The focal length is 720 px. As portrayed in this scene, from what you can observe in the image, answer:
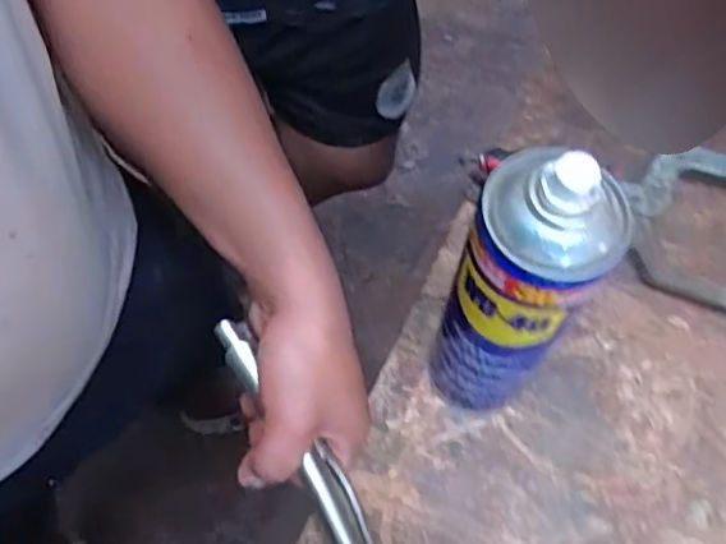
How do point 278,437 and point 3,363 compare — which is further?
point 278,437

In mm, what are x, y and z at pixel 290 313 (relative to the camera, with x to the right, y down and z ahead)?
(-38, 22, 377)

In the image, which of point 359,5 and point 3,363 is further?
point 359,5

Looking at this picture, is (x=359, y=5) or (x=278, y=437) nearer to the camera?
(x=278, y=437)

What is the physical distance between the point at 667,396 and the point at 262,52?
20.80 inches

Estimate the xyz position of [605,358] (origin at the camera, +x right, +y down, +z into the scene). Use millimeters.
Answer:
(162, 58, 480)

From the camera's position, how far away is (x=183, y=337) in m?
0.610

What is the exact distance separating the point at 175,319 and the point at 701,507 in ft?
1.354

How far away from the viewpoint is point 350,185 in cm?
94.6

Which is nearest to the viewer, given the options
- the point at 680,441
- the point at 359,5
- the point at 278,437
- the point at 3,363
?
the point at 3,363

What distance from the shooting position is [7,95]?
319 mm

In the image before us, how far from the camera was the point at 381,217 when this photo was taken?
1.558 meters

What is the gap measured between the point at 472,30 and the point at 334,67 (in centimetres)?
101.8

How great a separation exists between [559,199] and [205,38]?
21.2 cm

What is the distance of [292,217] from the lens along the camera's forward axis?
393mm

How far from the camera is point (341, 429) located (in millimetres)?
393

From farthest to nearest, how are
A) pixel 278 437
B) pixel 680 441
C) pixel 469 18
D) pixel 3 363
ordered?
pixel 469 18, pixel 680 441, pixel 278 437, pixel 3 363

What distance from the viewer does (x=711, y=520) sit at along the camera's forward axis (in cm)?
43.4

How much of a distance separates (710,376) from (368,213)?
1104mm

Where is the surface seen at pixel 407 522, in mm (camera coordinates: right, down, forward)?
(27, 152, 433)

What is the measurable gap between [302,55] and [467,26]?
3.394ft

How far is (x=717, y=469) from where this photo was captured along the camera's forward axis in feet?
1.478

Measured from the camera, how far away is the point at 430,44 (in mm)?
1587
